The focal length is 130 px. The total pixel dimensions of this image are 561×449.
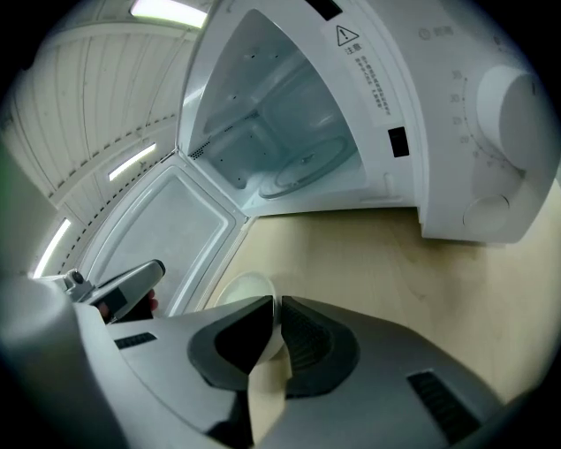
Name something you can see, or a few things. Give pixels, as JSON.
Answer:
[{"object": "bowl", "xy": [243, 293]}]

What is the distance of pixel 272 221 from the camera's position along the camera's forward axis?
0.980ft

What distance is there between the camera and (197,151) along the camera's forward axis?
25.1 centimetres

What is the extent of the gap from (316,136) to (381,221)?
31.4 centimetres

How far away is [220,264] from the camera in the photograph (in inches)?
11.22

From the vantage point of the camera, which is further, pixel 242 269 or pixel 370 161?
pixel 242 269

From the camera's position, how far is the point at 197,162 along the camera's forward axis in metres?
0.254

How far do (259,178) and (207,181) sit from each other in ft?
0.475

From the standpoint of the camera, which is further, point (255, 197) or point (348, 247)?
point (255, 197)

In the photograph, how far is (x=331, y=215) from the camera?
0.194m

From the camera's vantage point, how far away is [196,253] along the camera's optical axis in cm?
25.8

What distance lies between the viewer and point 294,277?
167mm

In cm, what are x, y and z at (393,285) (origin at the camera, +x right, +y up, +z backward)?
(10.2, -5.3, -9.2)

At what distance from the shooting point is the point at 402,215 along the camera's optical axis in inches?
4.76

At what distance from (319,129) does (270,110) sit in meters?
0.159

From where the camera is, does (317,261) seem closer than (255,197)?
Yes

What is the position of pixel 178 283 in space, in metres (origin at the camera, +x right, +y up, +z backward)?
(-0.210, -0.120, -0.221)

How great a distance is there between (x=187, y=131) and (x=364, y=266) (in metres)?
0.310
